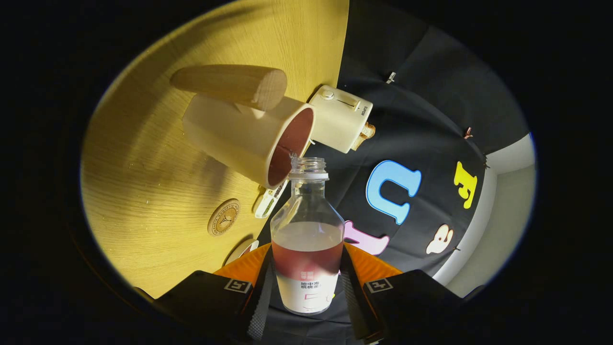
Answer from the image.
depth at the toaster at (340,119) = 368 mm.
farther target (the uncapped bottle at (307,239), pixel (438,185)) = Pixel (438,185).
closer to camera (the cup at (249,136) vs pixel (438,174)) = The cup at (249,136).
